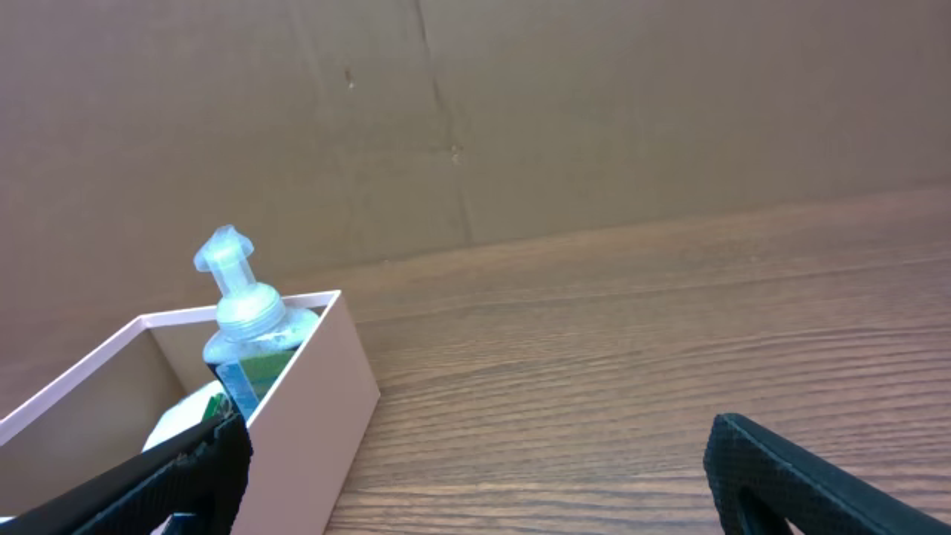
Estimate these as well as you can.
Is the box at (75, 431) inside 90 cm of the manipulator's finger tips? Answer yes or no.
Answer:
yes
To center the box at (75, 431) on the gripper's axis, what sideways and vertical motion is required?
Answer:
28.2 cm left, 17.7 cm down
